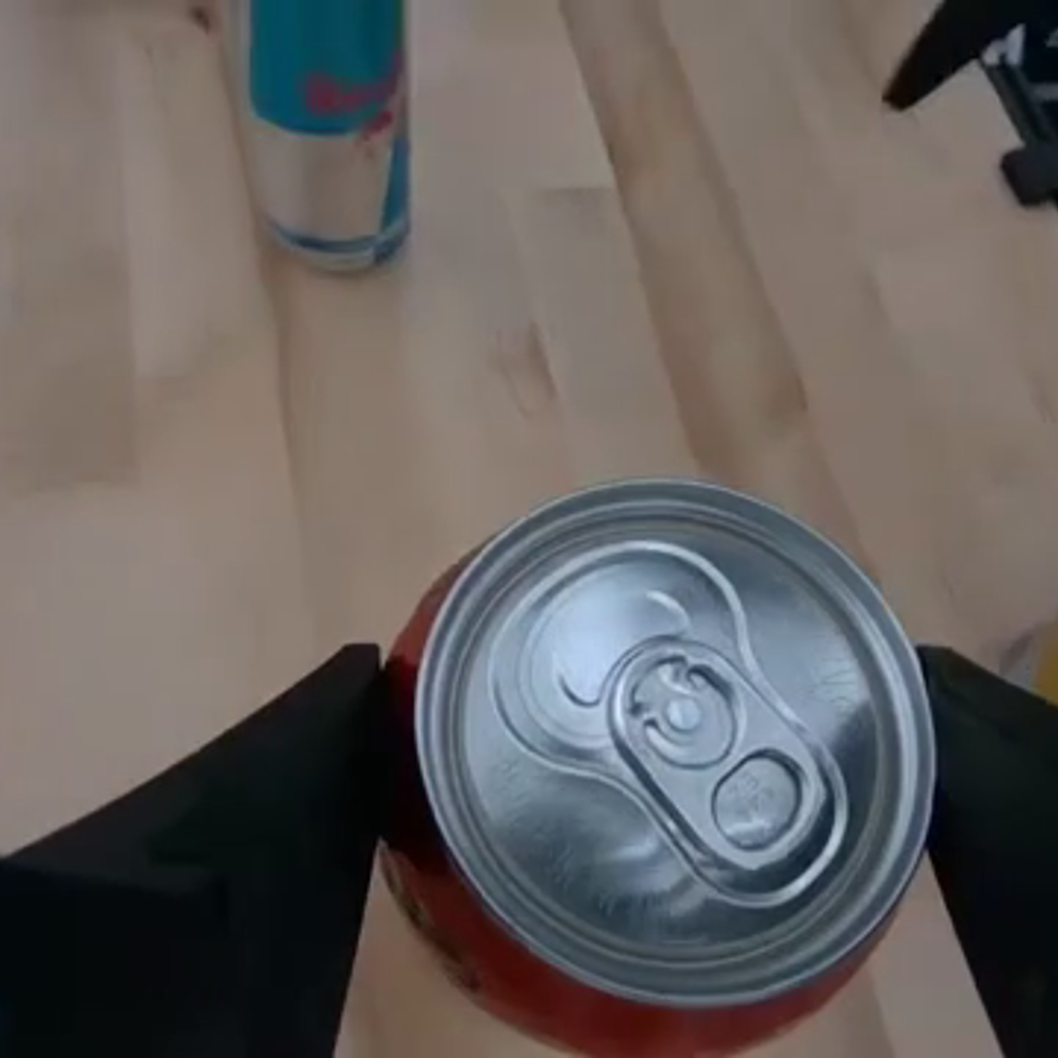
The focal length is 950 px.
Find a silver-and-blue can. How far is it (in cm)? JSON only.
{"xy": [330, 136], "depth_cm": 28.4}
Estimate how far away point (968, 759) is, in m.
0.090
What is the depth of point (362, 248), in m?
0.332
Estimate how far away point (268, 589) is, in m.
0.291
